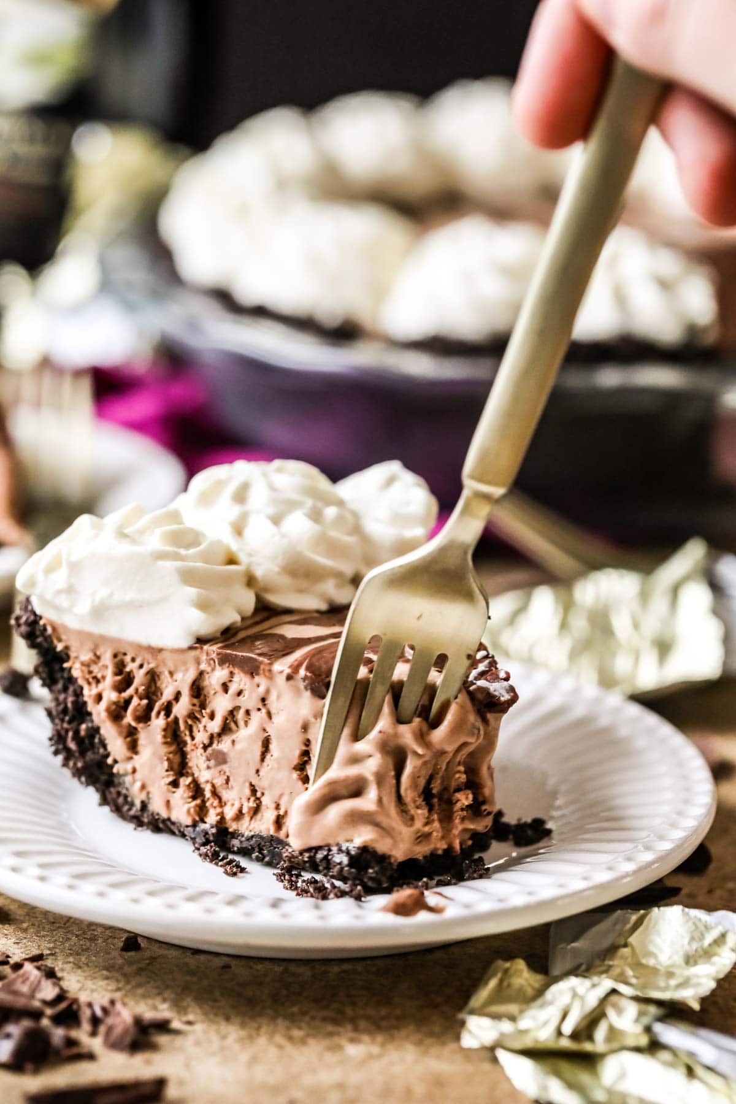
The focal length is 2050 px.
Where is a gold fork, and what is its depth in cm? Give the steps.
Pixel: (499, 445)
Endpoints: (311, 782), (647, 75)
Size in the image = √((647 − 311)² + (782 − 75)²) = 783 px
True size ≈ 15.3 cm
Depth = focal length × true size / size in the image = 2050 × 15.3 / 783 = 40.1 cm
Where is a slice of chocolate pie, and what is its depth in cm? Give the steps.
Pixel: (249, 687)
Endpoints: (51, 546), (479, 841)
Size in the image = √((479 − 51)² + (841 − 546)²) = 520 px
True size ≈ 10.4 cm
Depth = focal length × true size / size in the image = 2050 × 10.4 / 520 = 41.0 cm
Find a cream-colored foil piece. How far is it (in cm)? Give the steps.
Pixel: (618, 626)
Endpoints: (488, 630), (719, 622)
Size in the image = √((719 − 488)² + (630 − 622)²) = 231 px
True size ≈ 6.1 cm
Depth = focal length × true size / size in the image = 2050 × 6.1 / 231 = 54.1 cm
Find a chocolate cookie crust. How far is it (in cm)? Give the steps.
Pixel: (256, 847)
Endpoints: (53, 728), (481, 873)
Size in the image = √((481 − 53)² + (873 − 728)²) = 452 px
True size ≈ 9.1 cm
Depth = focal length × true size / size in the image = 2050 × 9.1 / 452 = 41.3 cm
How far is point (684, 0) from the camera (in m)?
0.394
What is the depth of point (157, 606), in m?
0.409
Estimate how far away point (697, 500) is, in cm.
64.7
